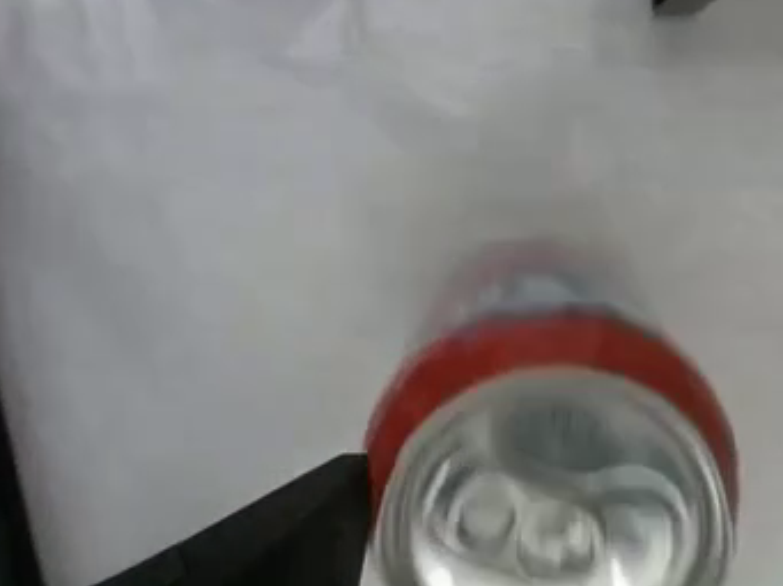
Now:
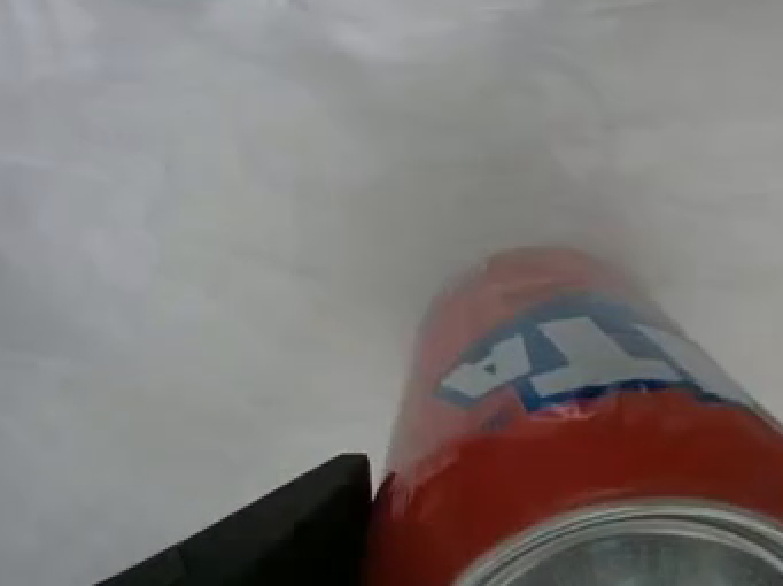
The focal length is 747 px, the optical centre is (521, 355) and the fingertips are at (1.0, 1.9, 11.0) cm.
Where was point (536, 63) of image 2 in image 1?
[566, 105]
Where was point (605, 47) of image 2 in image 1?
[631, 97]
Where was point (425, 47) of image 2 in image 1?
[474, 85]
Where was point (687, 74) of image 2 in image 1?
[703, 125]
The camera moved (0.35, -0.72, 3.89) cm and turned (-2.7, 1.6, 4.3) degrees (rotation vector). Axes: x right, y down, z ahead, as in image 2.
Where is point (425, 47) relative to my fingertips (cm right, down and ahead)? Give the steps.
In image 1: (474, 85)
Lens distortion: small
With the camera's turn undone = (474, 85) rotated by (2.7, -1.6, -4.3) degrees = (430, 49)
Shift in x = 430 - 425 = 5 px, too small to triangulate
Estimated depth ≈ 17.4 cm
Right of the camera = (x - centre x) · depth / focal length = (425 - 521) · 17.4 / 747 = -2.2 cm
Down from the camera = (y - centre y) · depth / focal length = (47 - 355) · 17.4 / 747 = -7.2 cm
From the fingertips = (right, down, depth) - fingertips = (-2.2, -7.2, 17.4) - (1.0, 1.9, 11.0) = (-3.2, -9.1, 6.4) cm
Between the fingers? no
